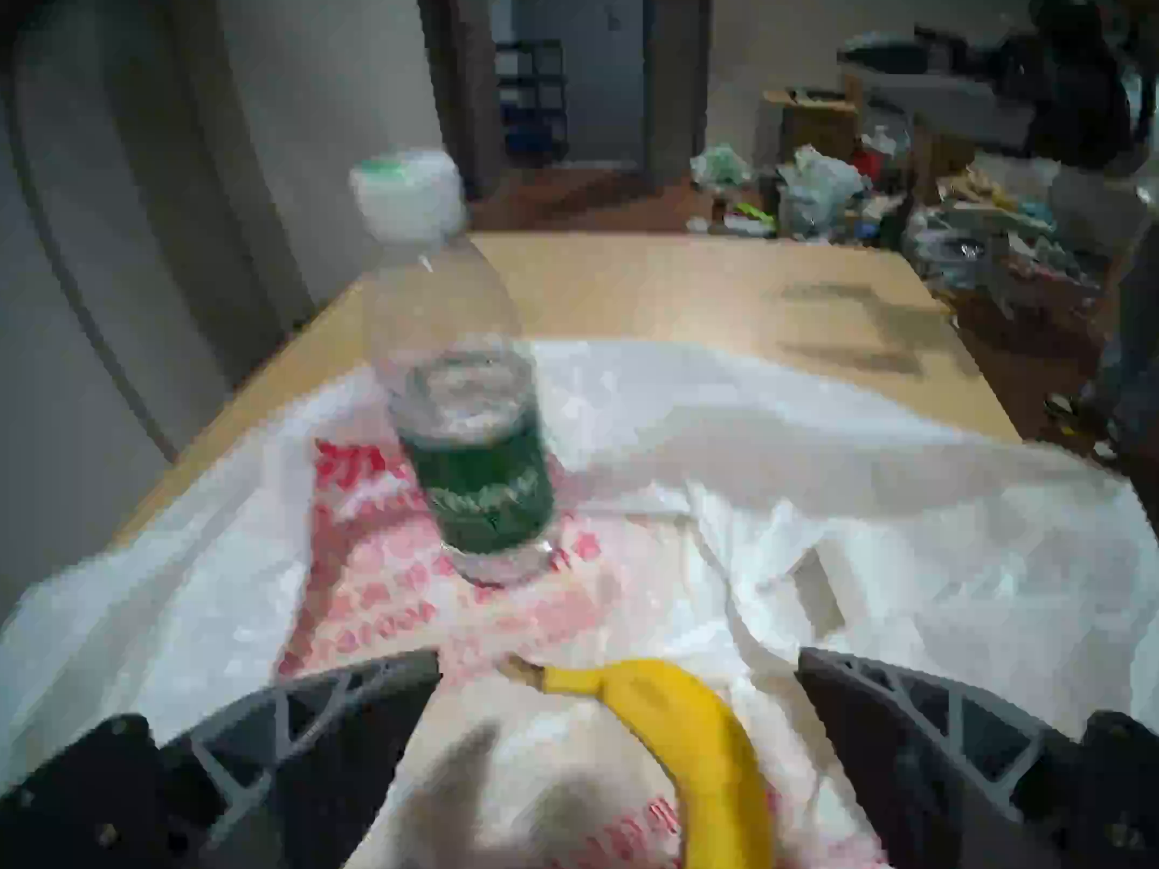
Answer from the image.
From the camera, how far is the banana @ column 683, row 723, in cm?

18.8 cm or so.

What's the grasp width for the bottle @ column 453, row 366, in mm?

Around 51 mm, I'd say.

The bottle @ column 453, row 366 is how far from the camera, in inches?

Around 6.9 in.

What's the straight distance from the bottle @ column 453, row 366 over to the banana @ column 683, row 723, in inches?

Approximately 5.9 in.

